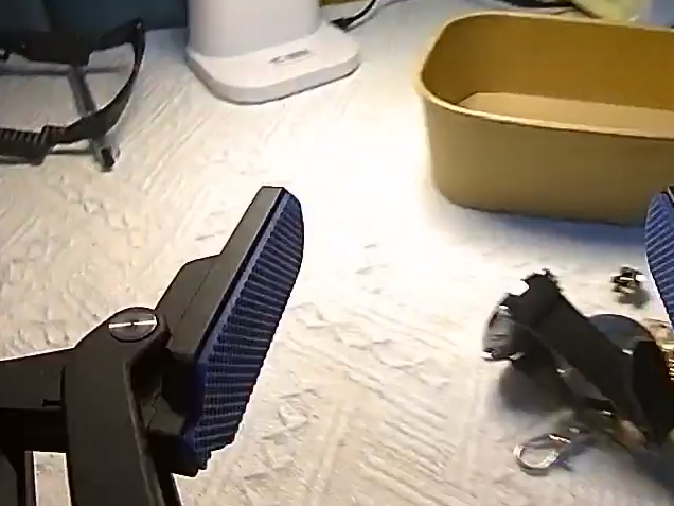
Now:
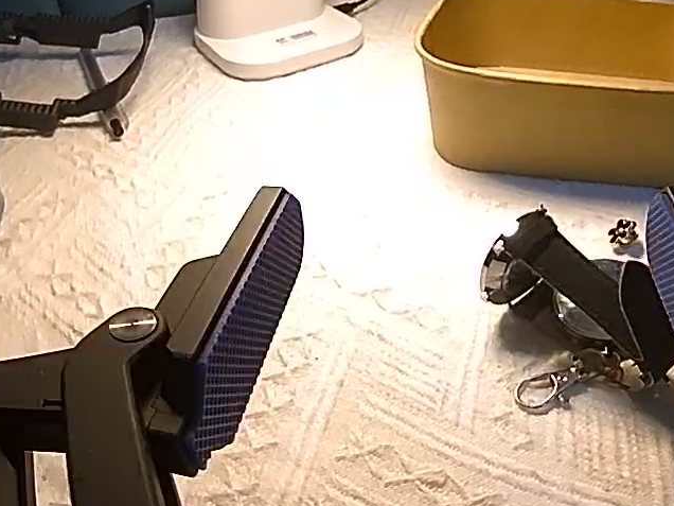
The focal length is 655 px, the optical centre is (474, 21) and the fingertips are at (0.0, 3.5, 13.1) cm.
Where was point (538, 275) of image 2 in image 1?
[540, 338]
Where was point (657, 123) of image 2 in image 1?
[665, 167]
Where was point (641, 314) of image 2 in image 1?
[643, 375]
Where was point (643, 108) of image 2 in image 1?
[651, 154]
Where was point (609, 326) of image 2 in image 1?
[611, 389]
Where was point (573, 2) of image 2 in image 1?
[579, 31]
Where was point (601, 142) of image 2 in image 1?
[606, 184]
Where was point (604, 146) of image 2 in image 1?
[609, 188]
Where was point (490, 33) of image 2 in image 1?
[491, 59]
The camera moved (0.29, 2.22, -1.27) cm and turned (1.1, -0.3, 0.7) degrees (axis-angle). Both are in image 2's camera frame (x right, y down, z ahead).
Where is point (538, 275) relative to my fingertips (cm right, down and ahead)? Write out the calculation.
Match in image 1: (540, 338)
Lens distortion: too large to triangulate
Estimated depth ≈ 19.8 cm
Right of the camera ≈ 2.0 cm
Down from the camera ≈ 8.1 cm
Offset = (right, down, depth) - fingertips = (2.0, 8.1, 19.8) - (0.0, 3.5, 13.1) = (2.0, 4.6, 6.7) cm
Between the fingers? no
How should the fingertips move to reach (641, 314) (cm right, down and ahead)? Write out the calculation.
Match in image 1: (643, 375)
Lens distortion: too large to triangulate
Estimated depth ≈ 17.2 cm
Right of the camera ≈ 4.8 cm
Down from the camera ≈ 8.5 cm
Offset = (right, down, depth) - fingertips = (4.8, 8.5, 17.2) - (0.0, 3.5, 13.1) = (4.8, 5.0, 4.1) cm
Between the fingers? no
